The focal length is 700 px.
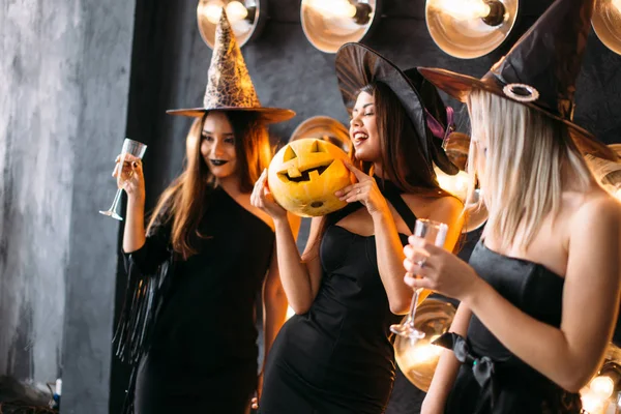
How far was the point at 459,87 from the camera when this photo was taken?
74.8 inches

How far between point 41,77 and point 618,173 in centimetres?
404

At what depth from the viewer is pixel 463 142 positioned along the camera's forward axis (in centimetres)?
302

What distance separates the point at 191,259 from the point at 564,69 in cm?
189

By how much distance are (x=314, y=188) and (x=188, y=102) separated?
214 centimetres

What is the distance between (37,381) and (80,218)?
5.34 feet

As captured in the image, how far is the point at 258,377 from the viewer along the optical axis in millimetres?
3186

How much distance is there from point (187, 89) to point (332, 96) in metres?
1.04

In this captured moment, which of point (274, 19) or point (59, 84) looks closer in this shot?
point (274, 19)

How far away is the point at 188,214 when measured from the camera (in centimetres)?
313

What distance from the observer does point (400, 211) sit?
2.51 m

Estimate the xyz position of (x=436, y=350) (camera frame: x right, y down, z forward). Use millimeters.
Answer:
(553, 631, 3074)

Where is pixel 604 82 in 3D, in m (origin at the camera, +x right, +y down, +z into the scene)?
(1.18, -0.50, 2.81)

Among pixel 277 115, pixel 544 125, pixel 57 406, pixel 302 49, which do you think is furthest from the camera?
pixel 57 406

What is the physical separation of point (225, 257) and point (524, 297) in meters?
1.62

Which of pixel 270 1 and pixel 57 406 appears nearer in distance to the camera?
pixel 270 1

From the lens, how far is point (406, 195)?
2.56m

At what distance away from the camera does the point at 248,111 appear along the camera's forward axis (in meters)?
3.16

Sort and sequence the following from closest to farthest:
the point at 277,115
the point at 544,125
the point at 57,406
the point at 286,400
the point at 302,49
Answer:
the point at 544,125 < the point at 286,400 < the point at 277,115 < the point at 302,49 < the point at 57,406

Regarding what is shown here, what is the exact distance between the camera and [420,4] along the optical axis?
11.2 ft

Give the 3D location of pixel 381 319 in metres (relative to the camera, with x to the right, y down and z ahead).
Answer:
(0.25, 0.39, 2.44)

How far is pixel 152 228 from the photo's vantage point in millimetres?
3281

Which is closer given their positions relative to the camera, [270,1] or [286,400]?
[286,400]
